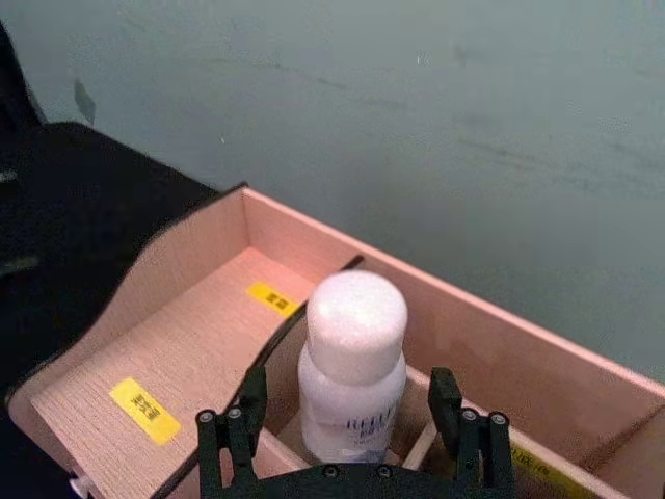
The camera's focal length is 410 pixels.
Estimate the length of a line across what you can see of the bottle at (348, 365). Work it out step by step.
True size ≈ 4.2 cm
Edge pixels: (298, 365), (405, 367)
Apparent size = √((405 − 298)² + (367 − 365)²) = 107 px
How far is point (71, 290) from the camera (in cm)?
40.4
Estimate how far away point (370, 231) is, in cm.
41.6
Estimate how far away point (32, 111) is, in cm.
79.3
